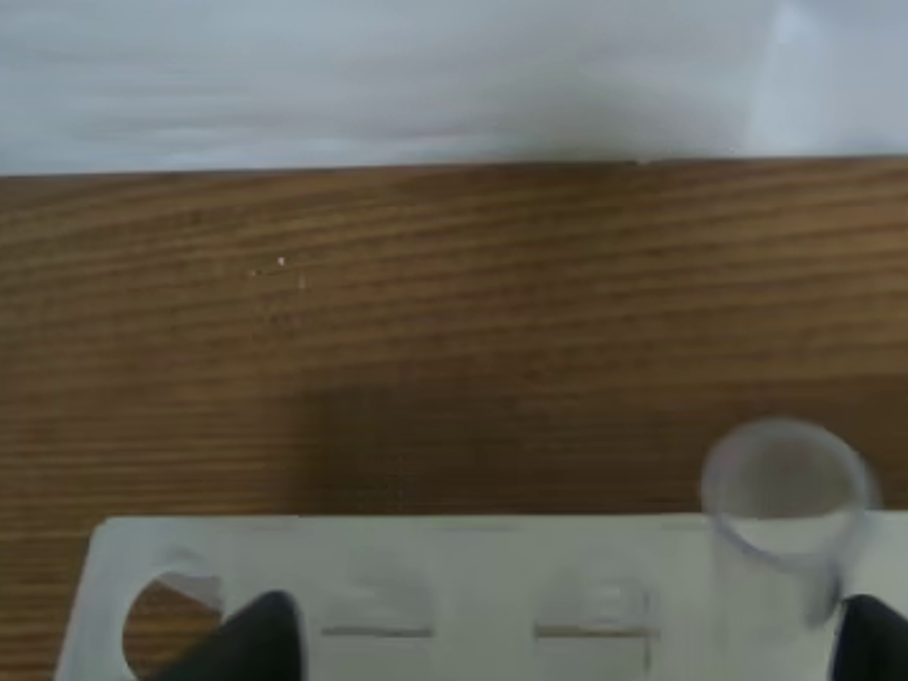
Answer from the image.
Input: Can you confirm the jaws are lined up with the rack seen at <429, 621> to within 0.011 meters?
Output: no
Input: The rack seen at <429, 621>: still ahead of the fingertips after they advance 0.028 meters in the direction they face?
Output: no
